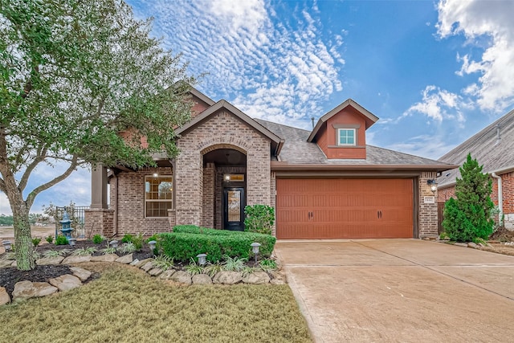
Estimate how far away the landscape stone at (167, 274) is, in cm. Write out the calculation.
Edge pixels: (161, 279), (173, 269)
Physical span: about 27.4 cm
Span in the image = sqrt((173 - 161)^2 + (279 - 269)^2) = 16 px
Focal length: about 260 px
Depth = focal length * physical span / span in the image = 260 * 27.4 / 16 = 445.2 cm
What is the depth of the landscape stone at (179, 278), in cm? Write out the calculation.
Edge pixels: (170, 277), (191, 282)
Physical span: about 38.8 cm
Span in the image = sqrt((191 - 170)^2 + (282 - 277)^2) = 22 px
Depth = focal length * physical span / span in the image = 260 * 38.8 / 22 = 458.5 cm
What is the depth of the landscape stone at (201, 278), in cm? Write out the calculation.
Edge pixels: (191, 279), (211, 279)
Physical span: about 34.1 cm
Span in the image = 211 - 191 = 20 px
Depth = focal length * physical span / span in the image = 260 * 34.1 / 20 = 443.3 cm
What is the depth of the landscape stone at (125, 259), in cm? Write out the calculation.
Edge pixels: (115, 261), (132, 255)
Physical span: about 40.6 cm
Span in the image = sqrt((132 - 115)^2 + (261 - 255)^2) = 18 px
Depth = focal length * physical span / span in the image = 260 * 40.6 / 18 = 586.4 cm
